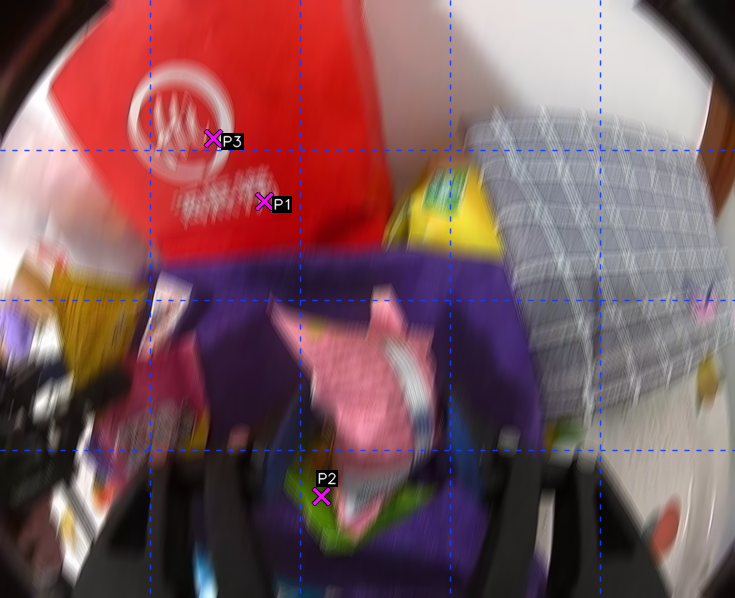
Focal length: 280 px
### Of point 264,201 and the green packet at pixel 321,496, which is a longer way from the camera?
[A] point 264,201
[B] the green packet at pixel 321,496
[A]

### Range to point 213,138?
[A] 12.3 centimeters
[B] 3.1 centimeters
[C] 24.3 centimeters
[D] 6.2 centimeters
[A]

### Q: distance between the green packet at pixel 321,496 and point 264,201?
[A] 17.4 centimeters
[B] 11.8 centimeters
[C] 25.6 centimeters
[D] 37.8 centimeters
[A]

